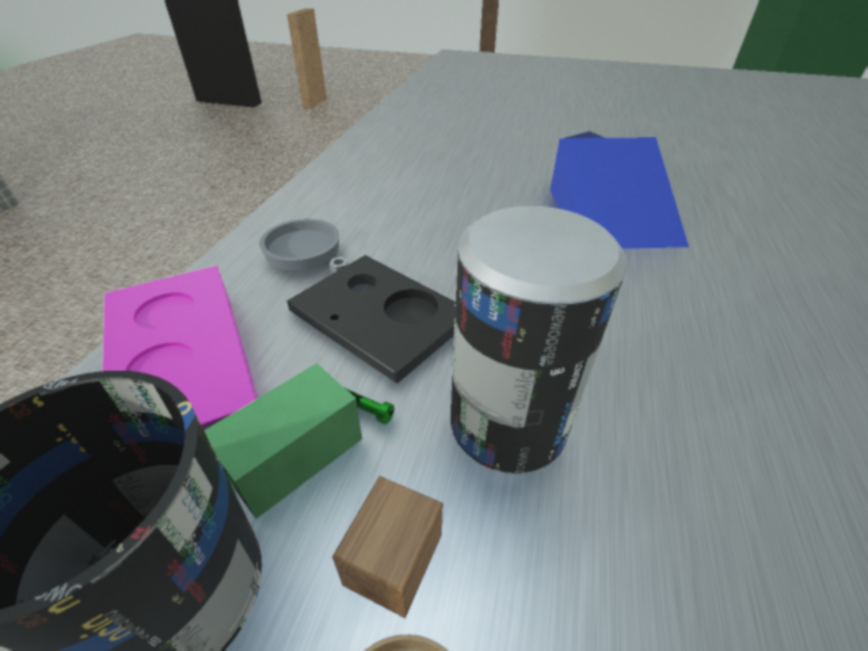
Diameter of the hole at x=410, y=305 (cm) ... 3.9 centimeters
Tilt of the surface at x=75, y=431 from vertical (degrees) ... 2 degrees
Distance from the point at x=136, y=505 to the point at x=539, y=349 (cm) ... 19.0 centimeters
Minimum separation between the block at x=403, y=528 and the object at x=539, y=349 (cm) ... 4.1 centimeters
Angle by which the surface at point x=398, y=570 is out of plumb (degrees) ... 90 degrees
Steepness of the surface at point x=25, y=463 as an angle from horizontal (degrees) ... 88 degrees
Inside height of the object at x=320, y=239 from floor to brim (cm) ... 0.8 centimeters
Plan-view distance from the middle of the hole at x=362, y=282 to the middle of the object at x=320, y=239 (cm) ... 8.4 centimeters
